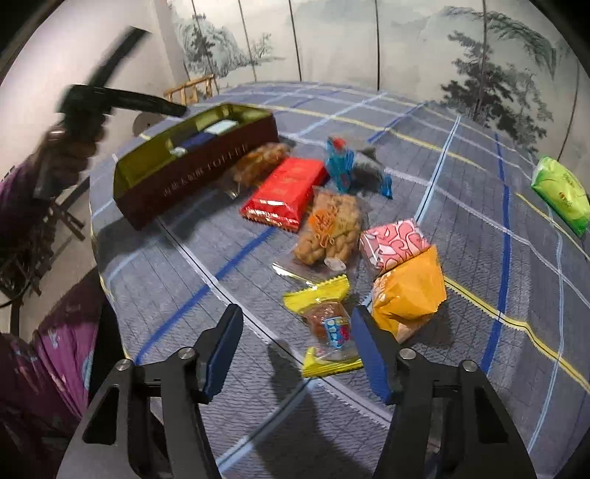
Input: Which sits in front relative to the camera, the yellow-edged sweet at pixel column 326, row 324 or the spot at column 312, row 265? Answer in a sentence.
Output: The yellow-edged sweet at pixel column 326, row 324 is nearer the lens.
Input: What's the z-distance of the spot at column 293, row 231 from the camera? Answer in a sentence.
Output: That's 19.6 cm.
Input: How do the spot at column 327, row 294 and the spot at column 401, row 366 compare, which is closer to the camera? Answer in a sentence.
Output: The spot at column 401, row 366 is the nearer one.
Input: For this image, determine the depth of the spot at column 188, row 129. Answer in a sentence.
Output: It's about 34.4 cm away.
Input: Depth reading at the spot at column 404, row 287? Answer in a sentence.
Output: It's 11.4 cm away.
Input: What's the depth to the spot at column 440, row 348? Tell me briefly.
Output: Depth: 12.0 cm.
